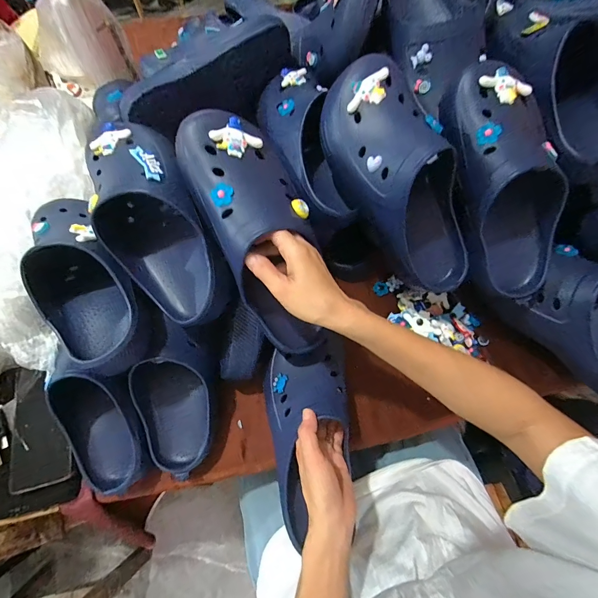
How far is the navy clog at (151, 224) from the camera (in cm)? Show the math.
Edge pixels: (101, 122), (195, 326)
True size: about 27.6 cm
Size in pixels = sqrt((195 - 101)^2 + (326 - 122)^2) = 225 px
Focal length: about 320 px
Depth = focal length * true size / size in pixels = 320 * 27.6 / 225 = 39.3 cm
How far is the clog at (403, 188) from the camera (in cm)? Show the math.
Edge pixels: (333, 83), (465, 278)
True size: about 29.4 cm
Size in pixels = sqrt((465 - 333)^2 + (278 - 83)^2) = 235 px
Depth = focal length * true size / size in pixels = 320 * 29.4 / 235 = 40.0 cm
